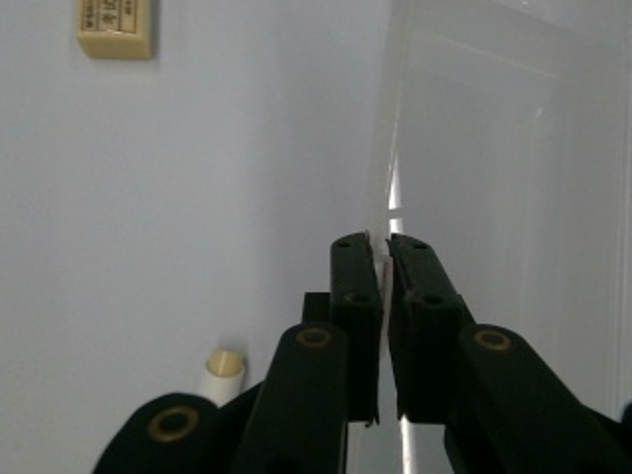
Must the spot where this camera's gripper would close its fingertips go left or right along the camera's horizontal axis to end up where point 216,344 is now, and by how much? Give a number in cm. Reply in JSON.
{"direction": "left", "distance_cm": 4.7}

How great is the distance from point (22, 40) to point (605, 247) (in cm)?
20.9

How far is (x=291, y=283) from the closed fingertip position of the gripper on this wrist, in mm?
48

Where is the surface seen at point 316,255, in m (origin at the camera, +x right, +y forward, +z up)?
(0.001, 0.157, -0.007)

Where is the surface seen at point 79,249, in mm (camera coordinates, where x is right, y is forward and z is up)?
(-79, 146, -4)

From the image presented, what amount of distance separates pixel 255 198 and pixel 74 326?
7.3 centimetres

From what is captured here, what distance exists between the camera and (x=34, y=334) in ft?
0.453

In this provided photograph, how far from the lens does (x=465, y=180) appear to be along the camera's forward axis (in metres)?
0.111

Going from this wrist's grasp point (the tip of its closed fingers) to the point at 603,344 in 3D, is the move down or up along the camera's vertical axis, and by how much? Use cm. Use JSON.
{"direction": "down", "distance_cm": 2.2}

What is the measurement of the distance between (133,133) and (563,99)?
0.472ft

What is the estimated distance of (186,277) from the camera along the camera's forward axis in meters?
0.149

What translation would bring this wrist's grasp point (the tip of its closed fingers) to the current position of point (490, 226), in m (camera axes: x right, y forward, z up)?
(0.032, -0.001, 0.011)

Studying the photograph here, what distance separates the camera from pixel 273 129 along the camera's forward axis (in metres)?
0.166

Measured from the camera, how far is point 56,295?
142 mm

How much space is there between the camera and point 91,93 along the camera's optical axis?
6.27 inches

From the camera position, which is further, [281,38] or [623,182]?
[281,38]

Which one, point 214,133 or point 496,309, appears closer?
point 496,309

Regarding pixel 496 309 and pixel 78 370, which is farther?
pixel 78 370

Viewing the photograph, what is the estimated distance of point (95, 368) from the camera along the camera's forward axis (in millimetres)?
138

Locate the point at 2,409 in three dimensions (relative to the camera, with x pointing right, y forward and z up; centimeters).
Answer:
(-9.4, 13.2, -5.2)

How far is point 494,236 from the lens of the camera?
111mm

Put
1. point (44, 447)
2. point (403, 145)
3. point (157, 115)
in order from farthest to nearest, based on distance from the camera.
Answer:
point (157, 115) > point (44, 447) > point (403, 145)

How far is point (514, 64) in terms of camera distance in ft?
0.396

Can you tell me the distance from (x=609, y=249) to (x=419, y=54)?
79 millimetres

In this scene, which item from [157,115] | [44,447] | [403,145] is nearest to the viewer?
[403,145]

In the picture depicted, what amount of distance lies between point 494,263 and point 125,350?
0.382 feet
